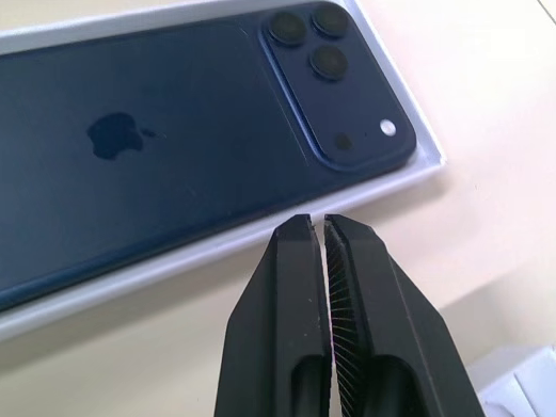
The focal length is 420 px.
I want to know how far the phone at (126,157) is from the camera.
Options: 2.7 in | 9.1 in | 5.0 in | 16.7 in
5.0 in
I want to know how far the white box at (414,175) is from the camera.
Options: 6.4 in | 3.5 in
6.4 in
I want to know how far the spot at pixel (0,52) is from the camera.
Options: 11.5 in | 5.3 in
5.3 in
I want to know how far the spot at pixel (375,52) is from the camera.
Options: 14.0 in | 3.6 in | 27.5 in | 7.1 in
7.1 in
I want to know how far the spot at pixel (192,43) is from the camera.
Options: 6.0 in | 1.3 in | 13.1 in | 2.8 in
6.0 in
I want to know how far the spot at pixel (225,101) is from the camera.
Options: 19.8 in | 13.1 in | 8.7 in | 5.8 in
5.8 in
